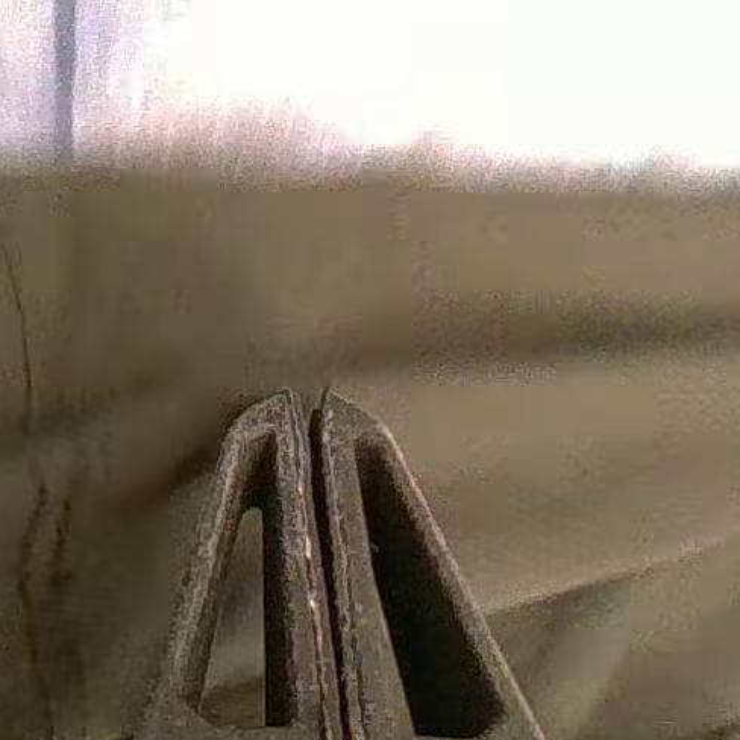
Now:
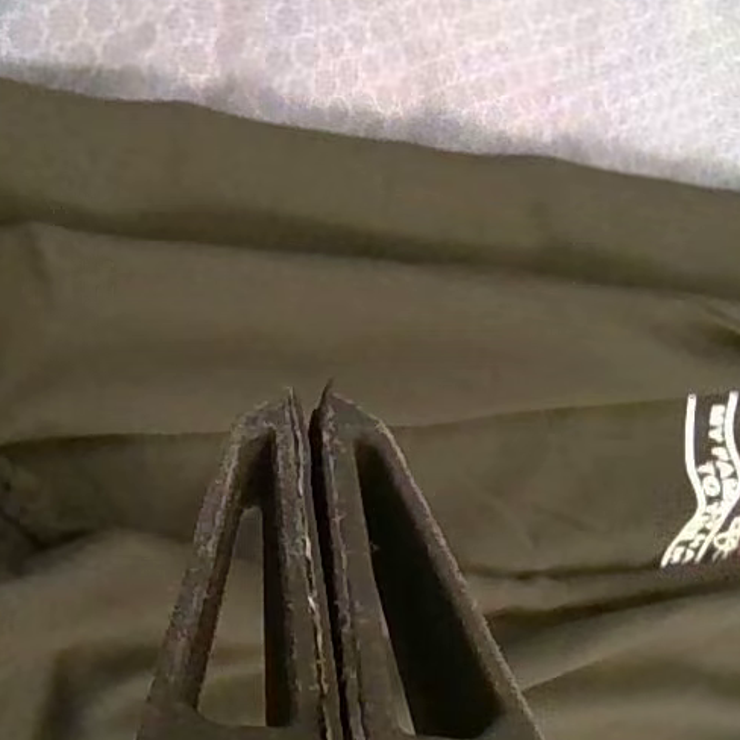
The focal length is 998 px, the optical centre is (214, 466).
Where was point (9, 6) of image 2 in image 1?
[138, 45]
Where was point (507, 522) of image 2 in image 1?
out of view
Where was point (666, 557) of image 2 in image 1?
out of view
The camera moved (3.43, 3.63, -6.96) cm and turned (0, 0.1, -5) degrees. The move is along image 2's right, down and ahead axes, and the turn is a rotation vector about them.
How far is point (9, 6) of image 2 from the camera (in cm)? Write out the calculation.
Same point in image 1: (138, 45)
Lens distortion: small
Without the rotation = (138, 45) rotated by (0, -0.1, 5) degrees = (173, 40)
Parallax in x = 173 - 9 = 164 px
Pixels from centre = 173 - 214 = -41 px
Depth = (focal length * move right - pixels from centre * move ahead) / parallax = (998 * 3.43 - (-41) * (-6.96)) / 164 = (3423.14 - 285.36) / 164 = 3137.78 / 164 = 19.1 cm
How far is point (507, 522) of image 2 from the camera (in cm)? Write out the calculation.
Same point in image 1: out of view, so can't triangulate
Depth by eye: about 29.1 cm
